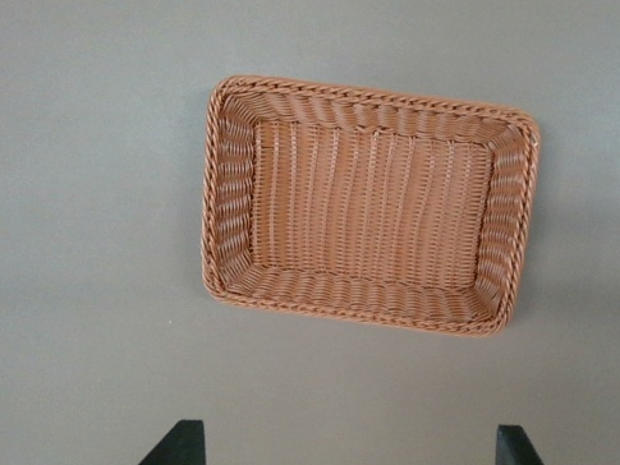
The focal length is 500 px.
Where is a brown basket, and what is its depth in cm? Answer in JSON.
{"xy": [366, 91], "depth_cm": 50.0}
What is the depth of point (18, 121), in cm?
57.8
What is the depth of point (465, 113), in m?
0.50
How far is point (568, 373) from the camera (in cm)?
61.6
